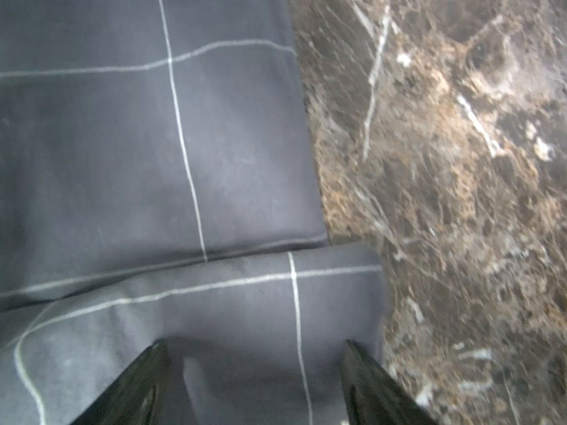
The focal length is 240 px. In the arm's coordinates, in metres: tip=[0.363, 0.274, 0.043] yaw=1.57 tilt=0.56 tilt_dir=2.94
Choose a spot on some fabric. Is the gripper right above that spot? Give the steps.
Fabric: pixel (255, 321)
Spot straight below the gripper: (250, 346)
Gap right in the image ≈ 0.002 m
Gap up in the image ≈ 0.010 m
Image right, in the arm's axes = (cos(yaw), sin(yaw)) = (cos(1.57), sin(1.57)) = (0.001, 1.000)
Image up, in the arm's axes = (-sin(yaw), cos(yaw)) = (-1.000, 0.001)
Move = gap right × image right + gap up × image up = 0.002 × (0.001, 1.000) + 0.010 × (-1.000, 0.001) = (-0.010, 0.002) m
New position = tip + move = (0.363, 0.274) + (-0.010, 0.002) = (0.353, 0.276) m
Distance to move = √((-0.010)² + 0.002²) = 0.010 m
Lined up (within 0.02 m)? 0.010 < 0.02, so yes
